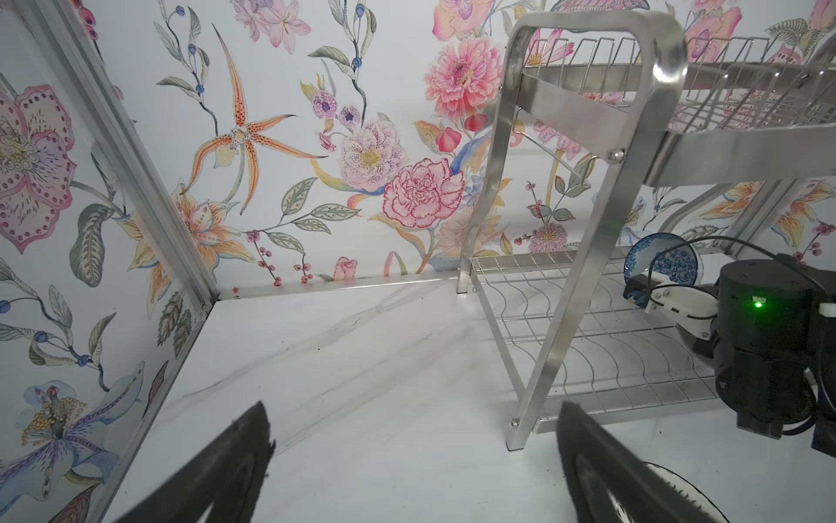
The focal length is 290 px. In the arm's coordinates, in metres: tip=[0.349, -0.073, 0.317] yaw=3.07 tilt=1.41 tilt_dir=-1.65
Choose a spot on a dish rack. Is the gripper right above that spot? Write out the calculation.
Dish rack: at (588, 253)
Spot straight below the gripper: below the picture
Error right in the picture ≈ 0.125 m
Error up in the picture ≈ 0.117 m
Picture right, in the arm's axes = (cos(yaw), sin(yaw)) = (cos(3.07), sin(3.07)) = (-0.997, 0.072)
Picture up, in the arm's axes = (-sin(yaw), cos(yaw)) = (-0.072, -0.997)
Move = error right × picture right + error up × picture up = 0.125 × (-0.997, 0.072) + 0.117 × (-0.072, -0.997) = (-0.133, -0.108) m
Goal = tip + move = (0.349, -0.073) + (-0.133, -0.108) = (0.216, -0.181) m
Distance to move = √((-0.133)² + (-0.108)²) = 0.171 m
Lined up (within 0.02 m)? 0.171 ≥ 0.02, so no
